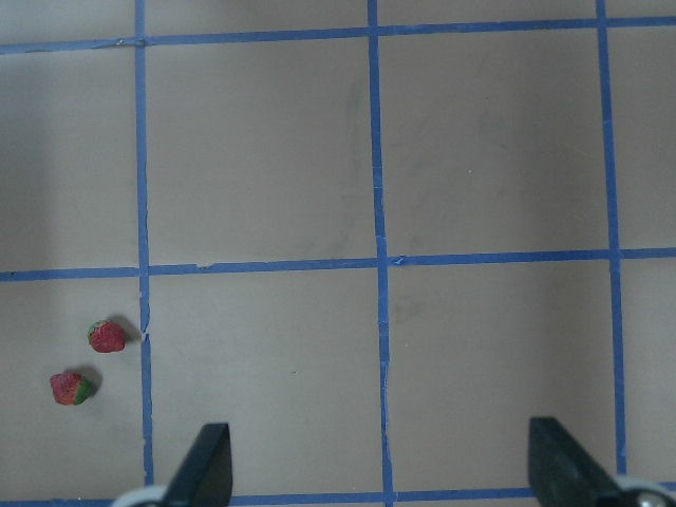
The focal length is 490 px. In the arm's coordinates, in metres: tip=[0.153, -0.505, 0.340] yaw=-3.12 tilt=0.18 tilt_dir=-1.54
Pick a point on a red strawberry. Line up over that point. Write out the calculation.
Red strawberry: at (107, 335)
Going straight down, the gripper lands at: (356, 338)
Offset right in the picture ≈ -0.241 m
Offset up in the picture ≈ 0.011 m
Picture right, in the arm's axes = (cos(yaw), sin(yaw)) = (cos(-3.12), sin(-3.12)) = (-1.000, -0.022)
Picture up, in the arm's axes = (-sin(yaw), cos(yaw)) = (0.022, -1.000)
Move = offset right × picture right + offset up × picture up = -0.241 × (-1.000, -0.022) + 0.011 × (0.022, -1.000) = (0.241, -0.006) m
Target = tip + move = (0.153, -0.505) + (0.241, -0.006) = (0.394, -0.511) m
Distance to move = √(0.241² + (-0.006)²) = 0.241 m
Lined up to begin with (within 0.02 m)? 0.241 ≥ 0.02, so no
